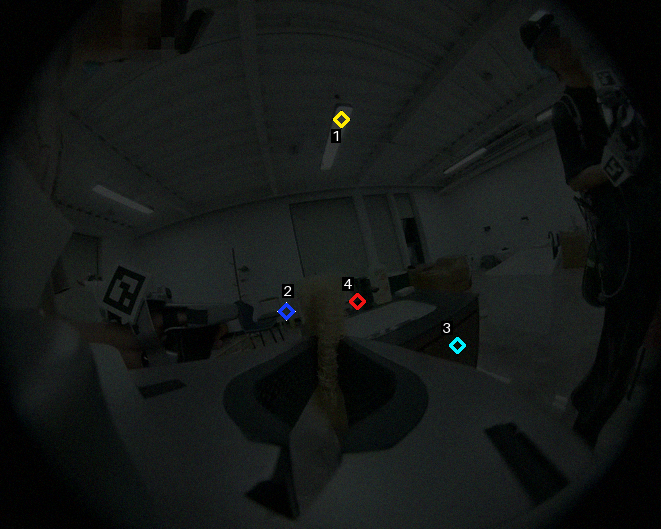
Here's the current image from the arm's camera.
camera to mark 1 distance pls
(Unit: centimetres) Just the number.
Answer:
146
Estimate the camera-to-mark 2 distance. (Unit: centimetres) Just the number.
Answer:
326
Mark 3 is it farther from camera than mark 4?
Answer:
no
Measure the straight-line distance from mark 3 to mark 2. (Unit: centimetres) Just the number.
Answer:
323
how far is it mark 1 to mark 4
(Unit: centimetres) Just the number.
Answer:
340
